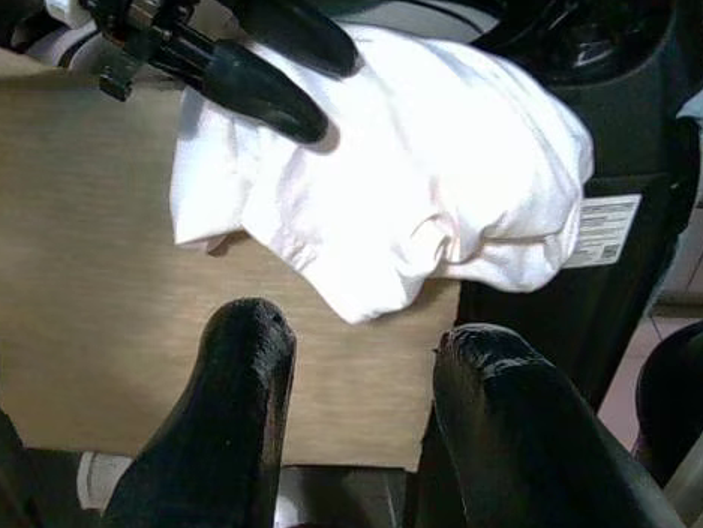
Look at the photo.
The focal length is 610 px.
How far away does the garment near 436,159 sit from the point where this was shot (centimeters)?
27.6 cm

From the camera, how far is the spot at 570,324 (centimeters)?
37.3 cm

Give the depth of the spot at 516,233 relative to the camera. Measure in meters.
0.286 m

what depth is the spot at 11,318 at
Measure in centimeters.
37.4 cm

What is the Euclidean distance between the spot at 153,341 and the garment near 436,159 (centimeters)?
21.1 cm

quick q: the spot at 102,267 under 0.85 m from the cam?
yes

